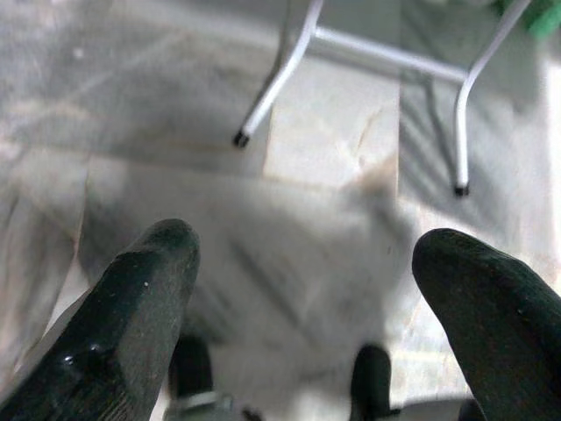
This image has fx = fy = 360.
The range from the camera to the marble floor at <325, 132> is 75.2 cm.
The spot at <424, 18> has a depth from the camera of 88.1 cm.
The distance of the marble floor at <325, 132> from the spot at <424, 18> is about 42.2 cm.
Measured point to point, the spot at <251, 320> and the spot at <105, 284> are 59.8 cm apart.
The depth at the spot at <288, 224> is 68.6 cm.
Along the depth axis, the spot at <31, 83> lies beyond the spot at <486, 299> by 58.7 cm.
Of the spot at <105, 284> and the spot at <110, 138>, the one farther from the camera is the spot at <110, 138>.
